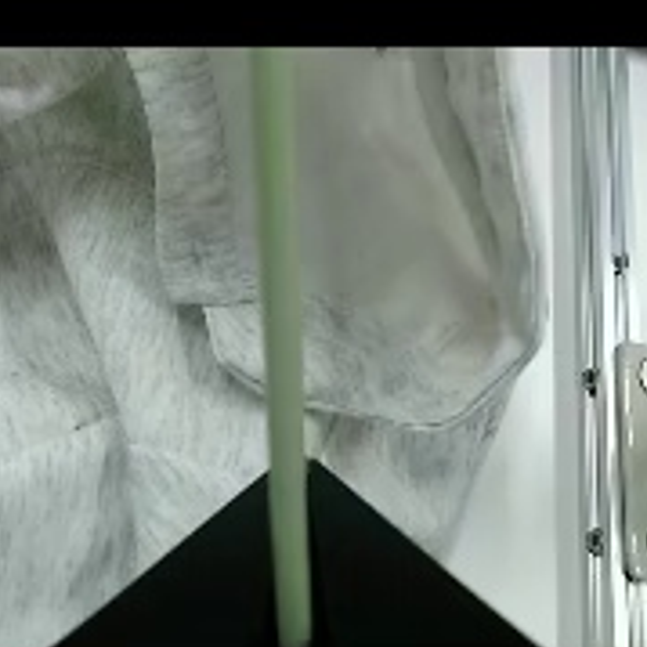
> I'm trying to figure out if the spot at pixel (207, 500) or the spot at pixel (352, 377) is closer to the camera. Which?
The spot at pixel (207, 500).
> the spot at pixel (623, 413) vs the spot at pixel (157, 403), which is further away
The spot at pixel (623, 413).
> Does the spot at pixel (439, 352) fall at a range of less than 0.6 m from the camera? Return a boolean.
True
